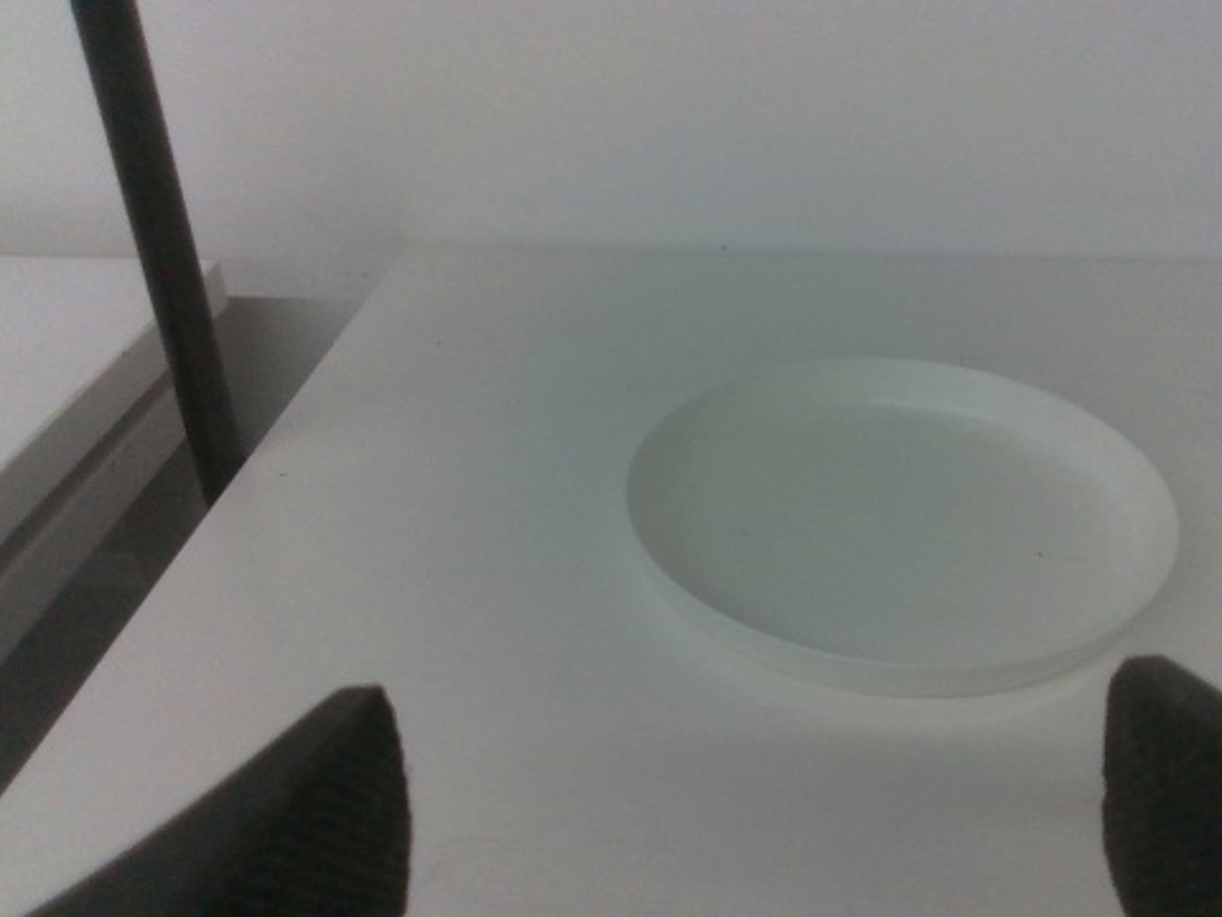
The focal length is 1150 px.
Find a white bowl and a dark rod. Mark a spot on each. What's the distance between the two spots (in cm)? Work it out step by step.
White bowl: pixel (907, 526), depth ≈ 40.3 cm
Dark rod: pixel (199, 347), depth ≈ 42.6 cm
Offset in the image plane ≈ 26.6 cm
Depth offset = 42.6 − 40.3 = 2.3 cm
Distance = √(offset in the image plane² + depth offset²) = √(26.6² + 2.3²) = 26.7 cm
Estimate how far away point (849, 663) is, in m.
0.32
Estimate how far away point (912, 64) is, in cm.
56.6
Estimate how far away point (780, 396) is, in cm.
46.4
